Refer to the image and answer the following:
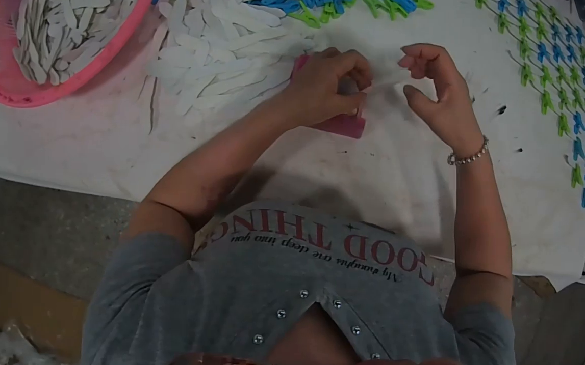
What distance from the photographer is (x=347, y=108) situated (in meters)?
0.369

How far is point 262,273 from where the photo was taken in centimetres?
23.7

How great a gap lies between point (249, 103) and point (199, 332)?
319 millimetres

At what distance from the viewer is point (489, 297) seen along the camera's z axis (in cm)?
29.6

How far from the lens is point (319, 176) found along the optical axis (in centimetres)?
43.8

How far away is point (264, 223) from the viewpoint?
0.278 m

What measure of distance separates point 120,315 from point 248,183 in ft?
0.880

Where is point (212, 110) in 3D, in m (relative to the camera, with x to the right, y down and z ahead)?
(-0.111, -0.102, 0.422)

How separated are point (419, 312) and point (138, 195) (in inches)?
15.76

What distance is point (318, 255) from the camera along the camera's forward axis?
262 mm

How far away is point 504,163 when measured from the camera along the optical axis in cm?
47.1

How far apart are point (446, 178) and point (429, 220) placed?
7.3 cm

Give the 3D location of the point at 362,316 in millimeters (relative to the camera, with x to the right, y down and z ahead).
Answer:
(55, 103, 224)

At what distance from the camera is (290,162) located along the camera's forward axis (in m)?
0.434

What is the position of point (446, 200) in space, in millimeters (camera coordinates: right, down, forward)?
(245, 25, 458)

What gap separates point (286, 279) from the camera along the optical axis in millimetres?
235

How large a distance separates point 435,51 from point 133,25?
36.5 cm

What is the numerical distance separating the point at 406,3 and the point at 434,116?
0.889ft
